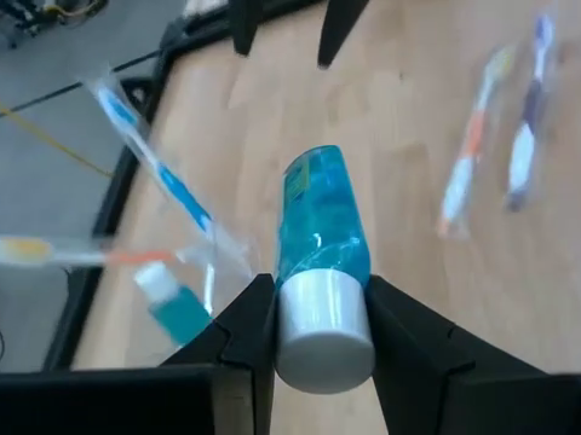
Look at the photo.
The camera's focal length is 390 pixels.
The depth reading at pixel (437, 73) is 0.376m.
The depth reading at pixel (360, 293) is 0.093m.
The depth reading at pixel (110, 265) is 0.425m.
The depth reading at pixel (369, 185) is 0.340m.
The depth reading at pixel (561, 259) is 0.250m.
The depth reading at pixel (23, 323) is 1.727m.
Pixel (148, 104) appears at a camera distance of 0.545m.
